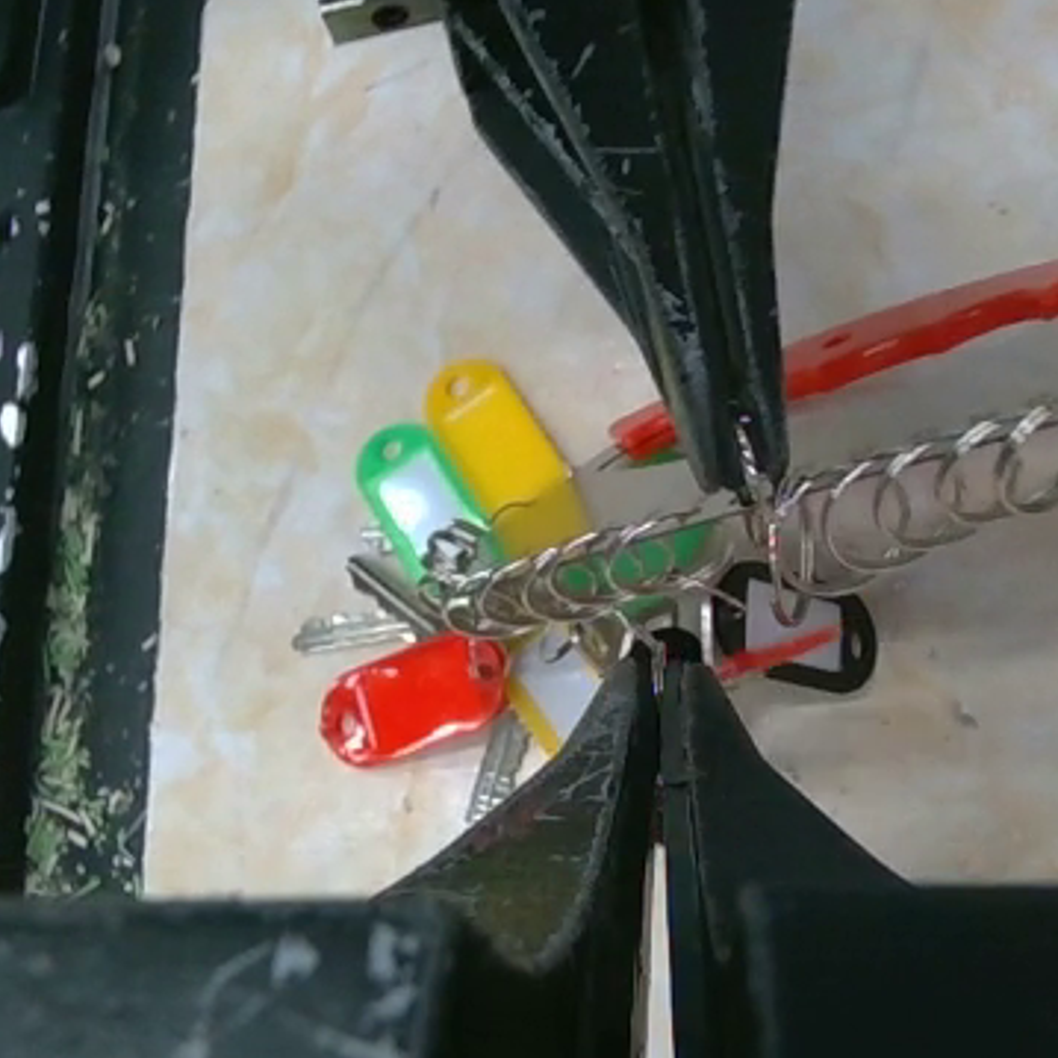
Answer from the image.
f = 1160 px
If a person described the red handle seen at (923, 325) as being to the left of the red tag seen at (440, 688) here, did they make an error? Return JSON.

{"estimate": "yes"}

Moving your eyes downward from the top of the picture, which do you hit first: the red handle or the red tag seen at (440, 688)? Return JSON.

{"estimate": "the red handle"}

A guess about which side of the red tag seen at (440, 688) the red handle is on turned out incorrect. Which side was guessed, left or right? Return JSON.

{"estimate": "left"}

